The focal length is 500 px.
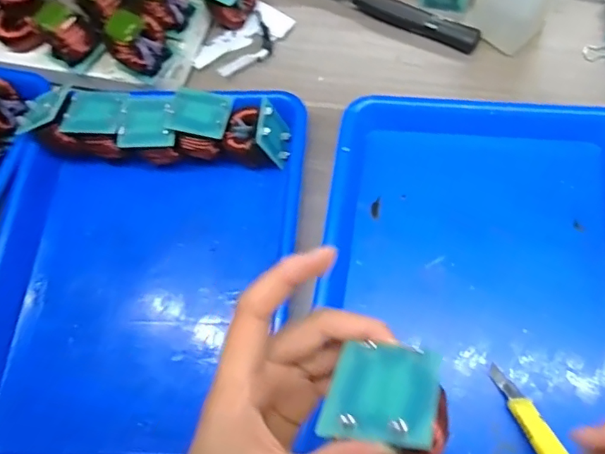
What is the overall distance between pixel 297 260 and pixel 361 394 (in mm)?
60

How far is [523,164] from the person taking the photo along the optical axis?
412 mm

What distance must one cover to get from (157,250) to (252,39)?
23.6 cm

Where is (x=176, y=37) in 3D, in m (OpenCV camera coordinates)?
(-0.114, -0.178, 0.523)

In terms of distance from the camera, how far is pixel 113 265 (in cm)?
48.3

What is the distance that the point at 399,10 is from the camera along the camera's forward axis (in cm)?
51.1

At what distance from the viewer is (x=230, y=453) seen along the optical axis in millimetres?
204

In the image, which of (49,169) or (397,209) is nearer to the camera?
(397,209)

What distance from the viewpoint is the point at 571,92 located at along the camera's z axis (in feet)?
1.500

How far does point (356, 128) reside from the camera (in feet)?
1.473

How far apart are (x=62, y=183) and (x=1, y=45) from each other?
0.166 metres

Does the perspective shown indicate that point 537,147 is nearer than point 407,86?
Yes

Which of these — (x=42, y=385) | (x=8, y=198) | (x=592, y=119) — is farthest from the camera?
(x=8, y=198)

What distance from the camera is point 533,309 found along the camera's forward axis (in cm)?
37.0

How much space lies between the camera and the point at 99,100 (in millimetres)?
482

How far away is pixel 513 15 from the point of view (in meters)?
0.444

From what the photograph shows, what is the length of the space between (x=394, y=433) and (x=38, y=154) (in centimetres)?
44.2

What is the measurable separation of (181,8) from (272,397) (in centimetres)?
41.7

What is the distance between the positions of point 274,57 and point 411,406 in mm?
423

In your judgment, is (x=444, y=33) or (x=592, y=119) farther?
(x=444, y=33)

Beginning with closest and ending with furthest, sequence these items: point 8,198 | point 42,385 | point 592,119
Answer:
point 592,119
point 42,385
point 8,198

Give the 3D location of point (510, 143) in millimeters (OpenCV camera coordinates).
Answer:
(185, -73, 419)

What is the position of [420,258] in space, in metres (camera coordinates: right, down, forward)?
(0.102, 0.027, 0.411)
